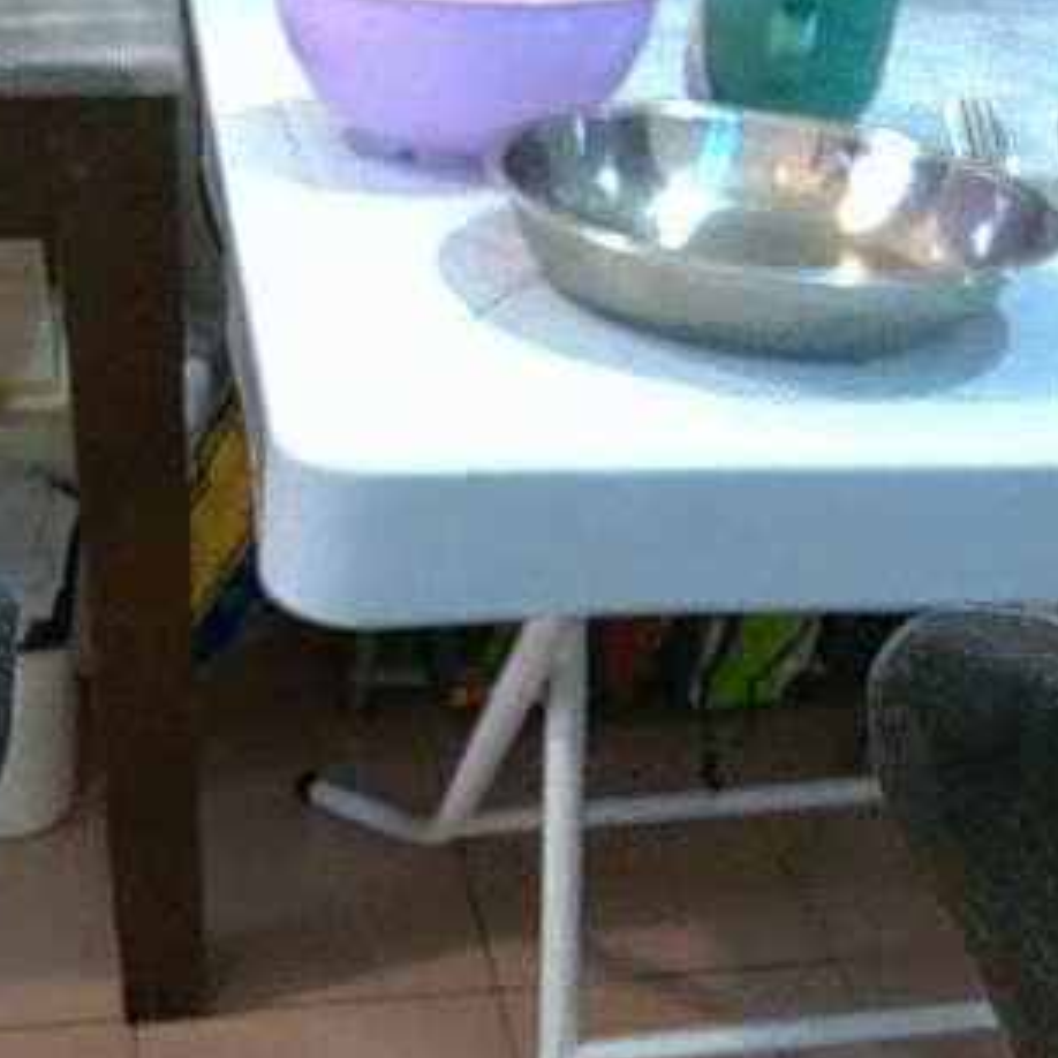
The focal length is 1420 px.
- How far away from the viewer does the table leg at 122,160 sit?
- About 70.1 cm
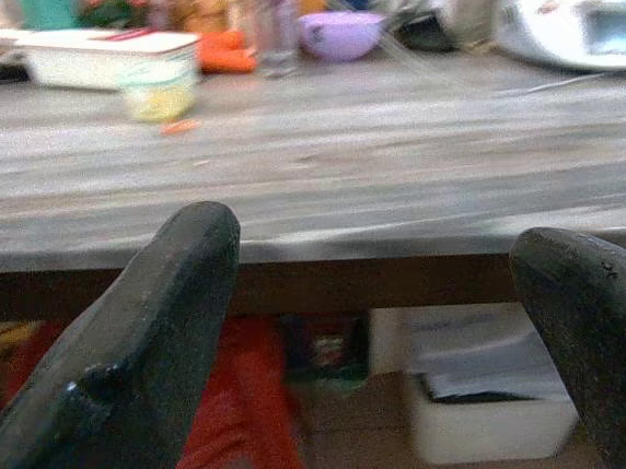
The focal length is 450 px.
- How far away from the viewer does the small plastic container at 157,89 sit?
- About 44.5 cm
